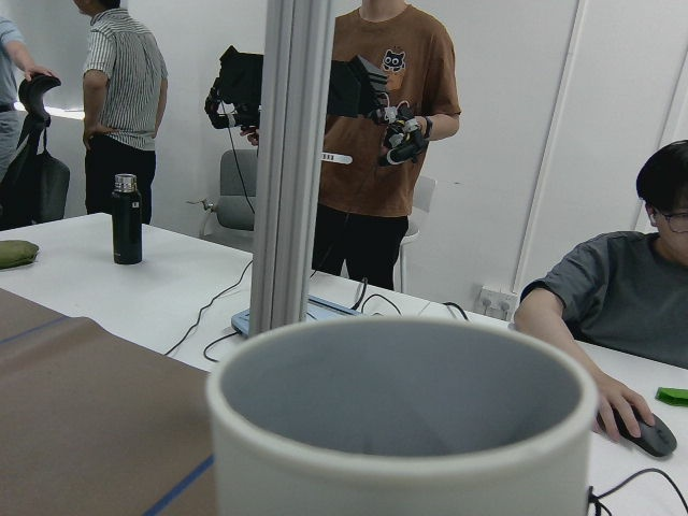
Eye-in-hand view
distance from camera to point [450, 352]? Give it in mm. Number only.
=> 147
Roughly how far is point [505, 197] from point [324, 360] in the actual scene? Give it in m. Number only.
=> 2.29
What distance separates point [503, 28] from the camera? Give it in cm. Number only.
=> 211
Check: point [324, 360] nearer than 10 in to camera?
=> yes
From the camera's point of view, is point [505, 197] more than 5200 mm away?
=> no
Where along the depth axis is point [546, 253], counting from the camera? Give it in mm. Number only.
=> 2279
